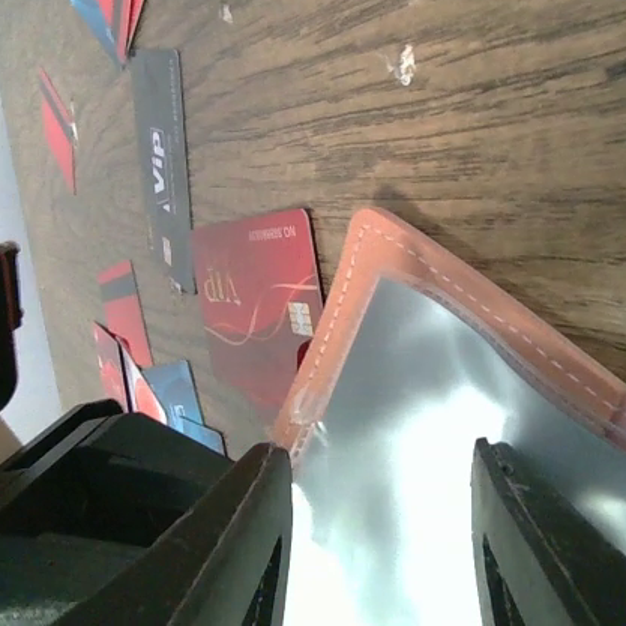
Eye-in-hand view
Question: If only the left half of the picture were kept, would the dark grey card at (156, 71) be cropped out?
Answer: no

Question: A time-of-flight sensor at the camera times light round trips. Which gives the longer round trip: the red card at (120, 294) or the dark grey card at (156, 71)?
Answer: the red card

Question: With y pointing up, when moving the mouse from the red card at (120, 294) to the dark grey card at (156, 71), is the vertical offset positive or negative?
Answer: positive

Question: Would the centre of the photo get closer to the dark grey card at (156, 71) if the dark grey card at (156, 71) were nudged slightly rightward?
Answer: yes

